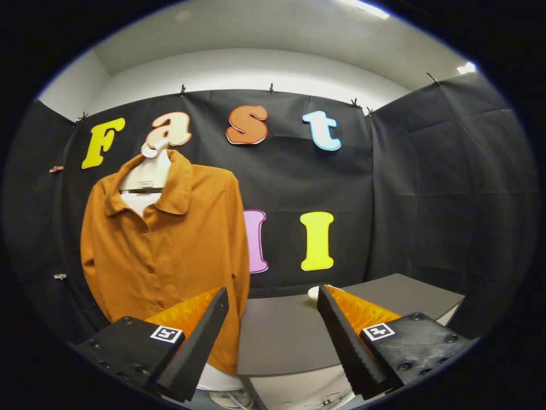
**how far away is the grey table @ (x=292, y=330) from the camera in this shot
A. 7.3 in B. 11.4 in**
B.

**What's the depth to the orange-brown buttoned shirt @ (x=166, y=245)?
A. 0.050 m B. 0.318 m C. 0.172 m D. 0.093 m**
B.

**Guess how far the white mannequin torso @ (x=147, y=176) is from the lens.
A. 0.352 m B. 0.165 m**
A.

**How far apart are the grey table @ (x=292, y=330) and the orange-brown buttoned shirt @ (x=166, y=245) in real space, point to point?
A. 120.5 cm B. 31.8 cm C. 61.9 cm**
B.

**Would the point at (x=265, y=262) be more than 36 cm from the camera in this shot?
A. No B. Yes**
B.

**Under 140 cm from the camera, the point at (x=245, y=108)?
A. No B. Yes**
B.

